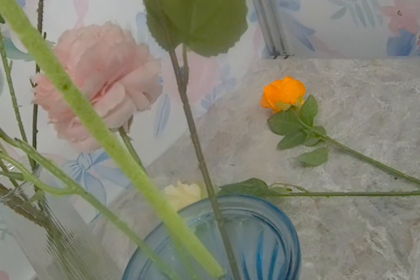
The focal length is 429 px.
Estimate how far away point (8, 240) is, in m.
0.655
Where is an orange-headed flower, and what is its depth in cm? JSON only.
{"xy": [282, 94], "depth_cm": 70.4}
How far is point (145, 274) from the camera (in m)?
0.249
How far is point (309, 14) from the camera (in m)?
0.895
